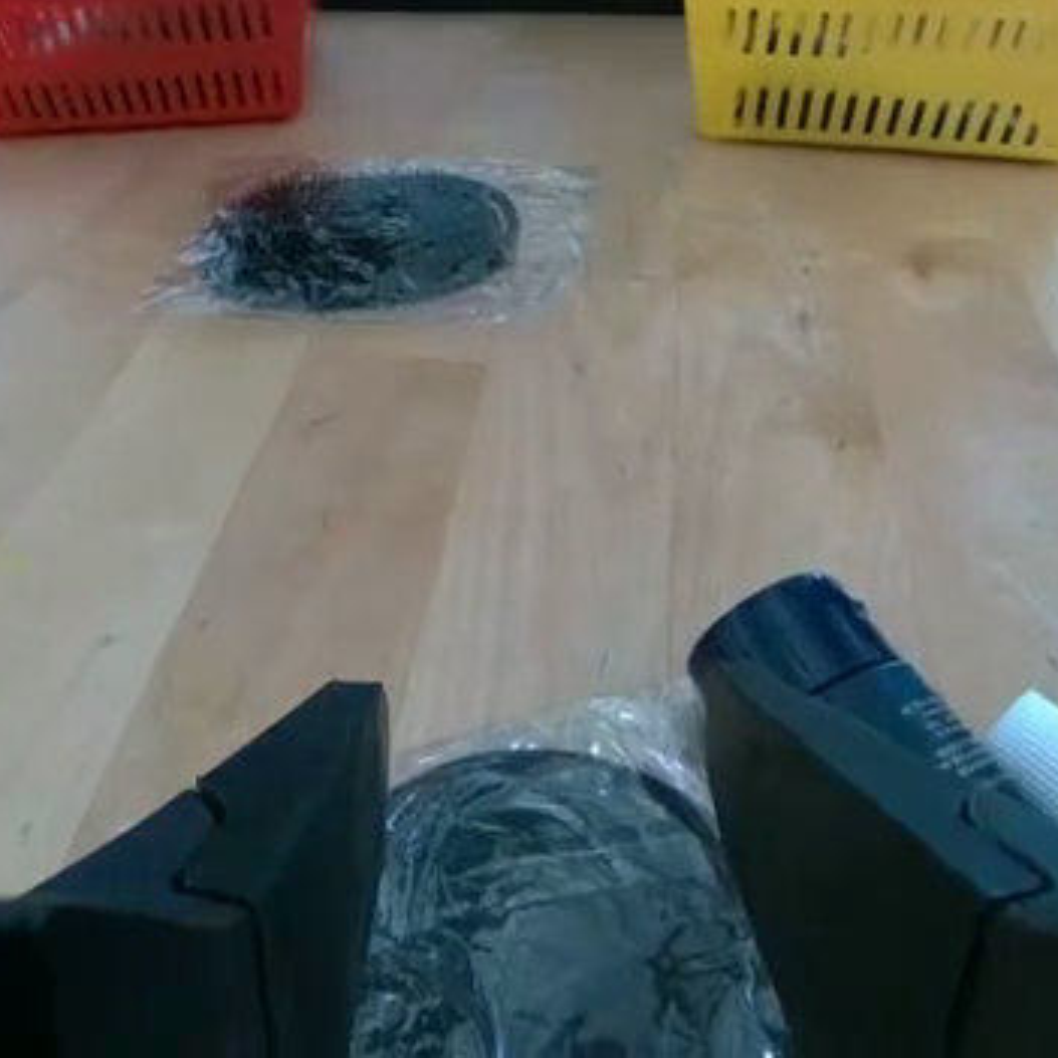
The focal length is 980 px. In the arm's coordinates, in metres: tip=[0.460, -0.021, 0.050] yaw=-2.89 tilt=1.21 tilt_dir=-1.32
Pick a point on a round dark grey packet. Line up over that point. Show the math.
Round dark grey packet: at (559, 938)
Going straight down, the gripper lands at: (527, 911)
Offset right in the picture ~ 0.004 m
Offset up in the picture ~ -0.004 m
Picture right, in the arm's axes = (cos(yaw), sin(yaw)) = (cos(-2.89), sin(-2.89)) = (-0.969, -0.249)
Picture up, in the arm's axes = (-sin(yaw), cos(yaw)) = (0.249, -0.969)
Move = offset right * picture right + offset up * picture up = 0.004 * (-0.969, -0.249) + (-0.004) * (0.249, -0.969) = (-0.005, 0.003) m
Goal = tip + move = (0.460, -0.021) + (-0.005, 0.003) = (0.455, -0.018) m
Length of the move = sqrt((-0.005)**2 + 0.003**2) = 0.006 m
Lined up before moving (within 0.02 m)? 0.006 < 0.02, so yes
